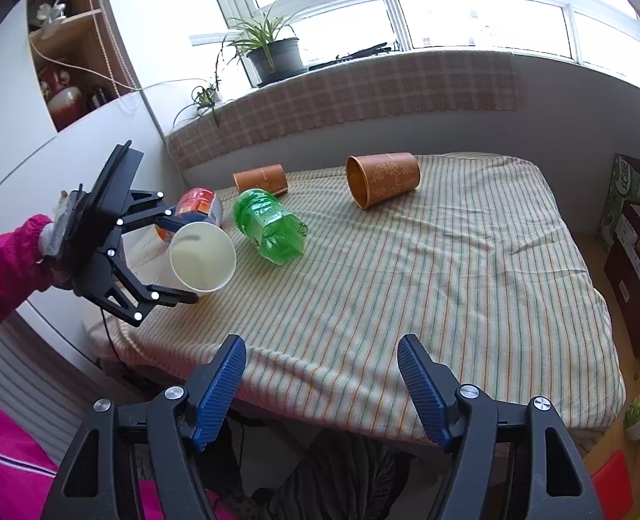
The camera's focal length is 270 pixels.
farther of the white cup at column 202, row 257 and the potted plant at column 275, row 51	potted plant
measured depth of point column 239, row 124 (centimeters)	60.0
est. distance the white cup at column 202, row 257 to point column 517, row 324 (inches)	12.1
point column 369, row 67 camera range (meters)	0.425
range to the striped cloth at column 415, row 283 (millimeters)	233
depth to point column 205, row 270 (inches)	10.9
